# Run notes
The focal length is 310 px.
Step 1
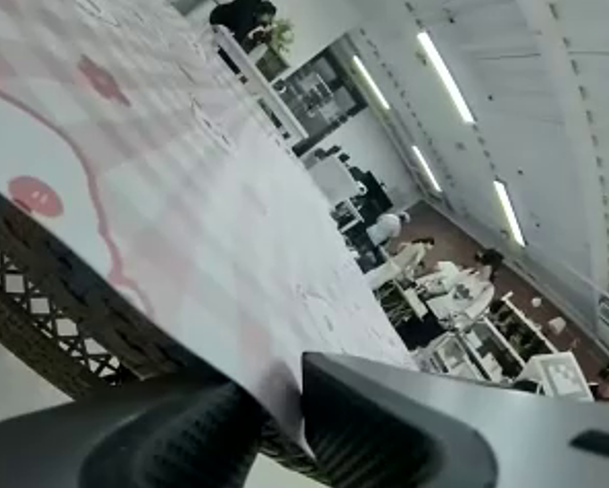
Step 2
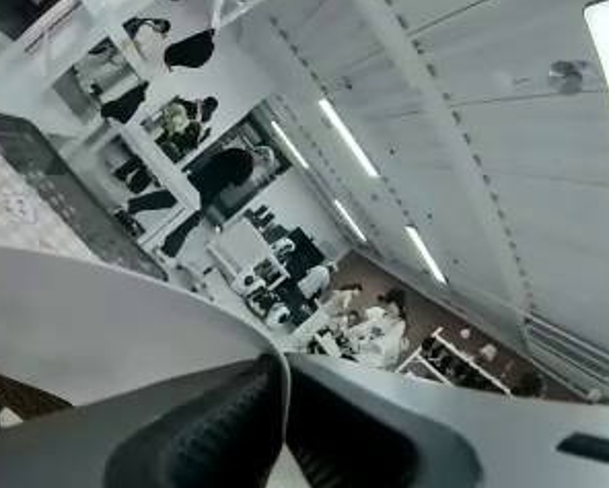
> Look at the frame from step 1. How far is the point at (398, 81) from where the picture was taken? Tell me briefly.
The depth at the point at (398, 81) is 4.08 meters.
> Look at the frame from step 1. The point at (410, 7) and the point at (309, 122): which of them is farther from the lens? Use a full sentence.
Ranking the point at (410, 7) and the point at (309, 122) by depth, the farther comes out as the point at (309, 122).
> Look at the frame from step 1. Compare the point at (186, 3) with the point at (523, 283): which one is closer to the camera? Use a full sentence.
Comparing how far the point at (186, 3) and the point at (523, 283) are from the camera, the nearer is the point at (186, 3).
